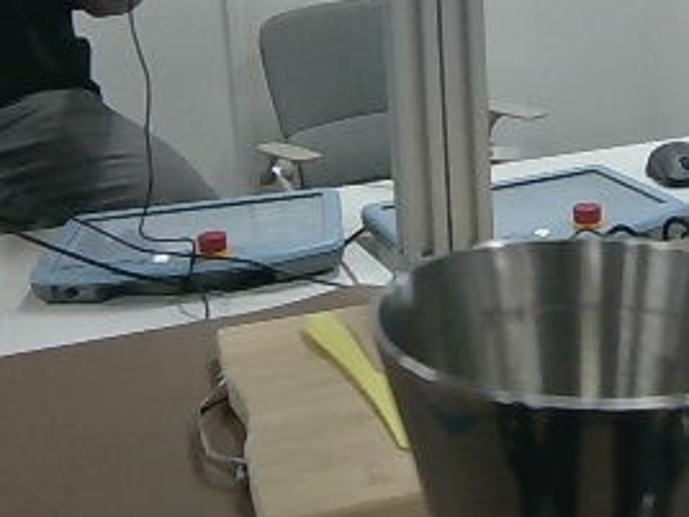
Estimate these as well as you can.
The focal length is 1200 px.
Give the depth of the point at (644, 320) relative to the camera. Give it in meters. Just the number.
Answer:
0.207
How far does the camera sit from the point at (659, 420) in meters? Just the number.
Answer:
0.151
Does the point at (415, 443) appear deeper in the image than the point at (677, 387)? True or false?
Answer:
False
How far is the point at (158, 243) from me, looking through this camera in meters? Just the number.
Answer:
1.244
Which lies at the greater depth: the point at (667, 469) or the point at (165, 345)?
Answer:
point at (165, 345)
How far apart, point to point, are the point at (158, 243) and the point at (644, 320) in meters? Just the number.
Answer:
1.065
